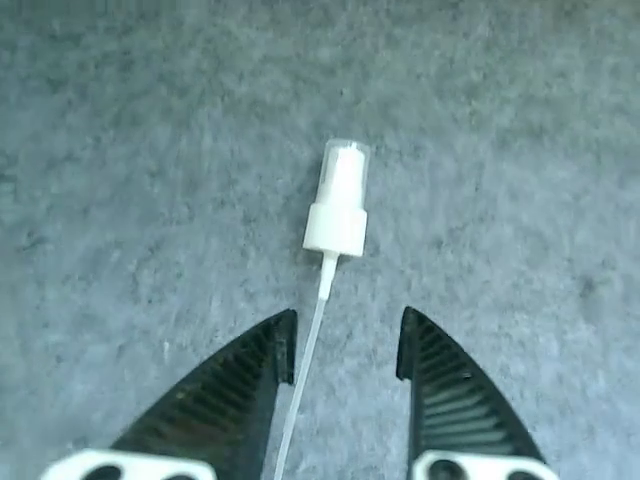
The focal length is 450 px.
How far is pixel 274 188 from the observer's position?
180 mm

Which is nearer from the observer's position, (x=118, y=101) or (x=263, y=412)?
(x=263, y=412)

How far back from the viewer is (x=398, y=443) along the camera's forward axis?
18.3 cm

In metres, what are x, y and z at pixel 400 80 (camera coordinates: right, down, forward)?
(0.028, -0.064, 0.181)

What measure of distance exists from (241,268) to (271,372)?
0.08 meters

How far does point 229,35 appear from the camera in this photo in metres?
0.18

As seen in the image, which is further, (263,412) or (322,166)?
(322,166)

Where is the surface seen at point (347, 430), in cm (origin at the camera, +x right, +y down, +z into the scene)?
(0.6, 7.7, 18.2)

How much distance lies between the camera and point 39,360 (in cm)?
17.6

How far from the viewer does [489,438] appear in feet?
0.27

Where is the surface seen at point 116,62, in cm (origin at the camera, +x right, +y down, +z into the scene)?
(-8.4, -6.9, 17.6)

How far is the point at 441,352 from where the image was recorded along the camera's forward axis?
10.7cm

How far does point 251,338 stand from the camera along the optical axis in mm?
114

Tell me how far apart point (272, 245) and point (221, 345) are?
45 millimetres

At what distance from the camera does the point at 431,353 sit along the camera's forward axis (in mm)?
106

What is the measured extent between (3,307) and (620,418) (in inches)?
9.96

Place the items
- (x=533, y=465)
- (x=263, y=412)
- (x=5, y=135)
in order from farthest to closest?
(x=5, y=135)
(x=263, y=412)
(x=533, y=465)

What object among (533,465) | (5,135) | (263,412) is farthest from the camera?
(5,135)

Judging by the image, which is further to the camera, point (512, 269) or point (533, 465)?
point (512, 269)

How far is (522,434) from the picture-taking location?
8.2 cm

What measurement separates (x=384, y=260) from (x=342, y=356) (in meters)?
0.04

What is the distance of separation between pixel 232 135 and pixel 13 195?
88mm

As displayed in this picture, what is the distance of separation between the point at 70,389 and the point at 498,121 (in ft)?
0.66
